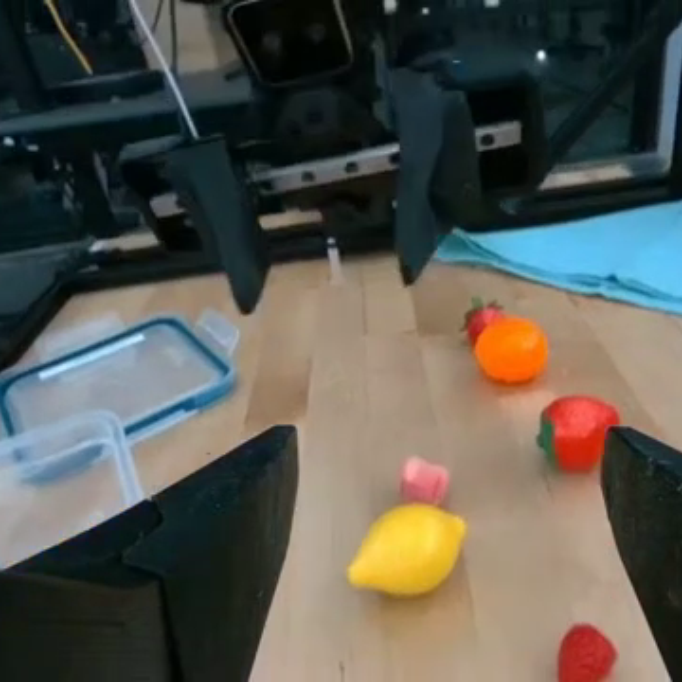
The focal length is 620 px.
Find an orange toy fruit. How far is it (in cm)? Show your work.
Position in the image: (512, 341)
Endpoints: (487, 326), (537, 376)
Size in the image = sqrt((537 - 487)**2 + (376 - 326)**2) = 71 px
True size ~ 5.2 cm
Distance from the camera = focal length * true size / size in the image = 620 * 5.2 / 71 = 45.4 cm
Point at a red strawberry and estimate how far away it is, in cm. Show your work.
Position in the image: (588, 650)
Endpoints: (559, 652), (616, 652)
Size in the image = 616 - 559 = 57 px
True size ~ 2.4 cm
Distance from the camera = focal length * true size / size in the image = 620 * 2.4 / 57 = 26.1 cm
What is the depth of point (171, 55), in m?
1.004
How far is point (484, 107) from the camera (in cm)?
25.8
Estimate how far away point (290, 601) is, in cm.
32.0
